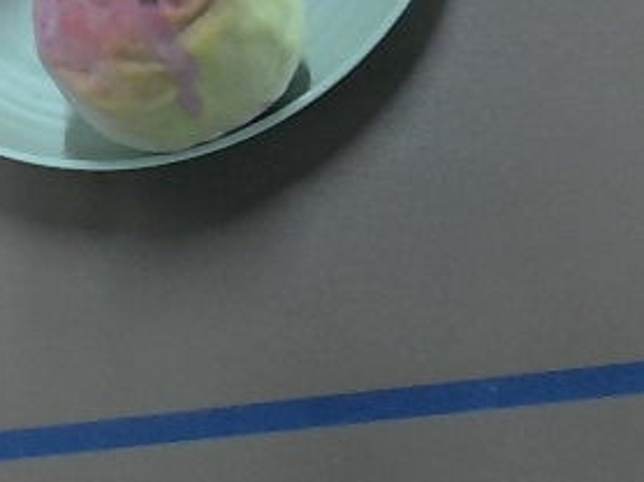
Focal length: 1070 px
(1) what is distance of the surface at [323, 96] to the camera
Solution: 37.3 cm
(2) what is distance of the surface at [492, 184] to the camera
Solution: 36.3 cm
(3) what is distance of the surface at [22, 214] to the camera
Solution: 37.1 cm
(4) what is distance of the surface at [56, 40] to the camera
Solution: 31.2 cm
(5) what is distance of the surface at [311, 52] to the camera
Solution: 36.1 cm
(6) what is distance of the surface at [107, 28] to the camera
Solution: 30.3 cm
